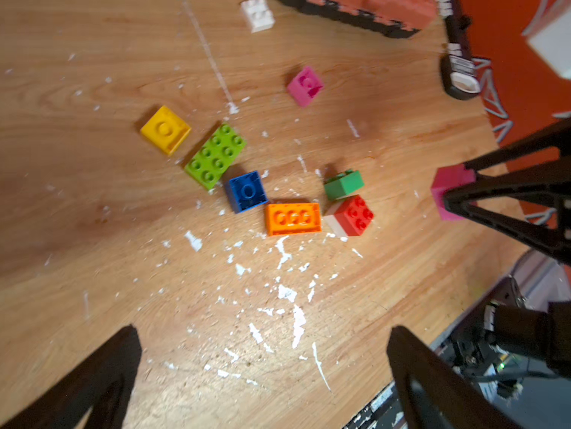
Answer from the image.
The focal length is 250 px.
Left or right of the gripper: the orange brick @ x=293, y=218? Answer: right
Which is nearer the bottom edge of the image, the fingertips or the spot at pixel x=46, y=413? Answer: the spot at pixel x=46, y=413
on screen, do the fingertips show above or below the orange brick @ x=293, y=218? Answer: below
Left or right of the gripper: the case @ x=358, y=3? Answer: right
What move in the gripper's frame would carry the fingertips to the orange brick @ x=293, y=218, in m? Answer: right by 0.035 metres, down by 0.061 metres, forward by 0.177 metres
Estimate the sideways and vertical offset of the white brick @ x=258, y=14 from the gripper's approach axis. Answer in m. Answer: left by 0.005 metres, up by 0.132 metres
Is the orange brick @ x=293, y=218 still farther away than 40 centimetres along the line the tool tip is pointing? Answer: no
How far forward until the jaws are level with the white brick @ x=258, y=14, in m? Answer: 0.306 metres
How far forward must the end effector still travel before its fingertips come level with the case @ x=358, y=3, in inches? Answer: 13.9 inches
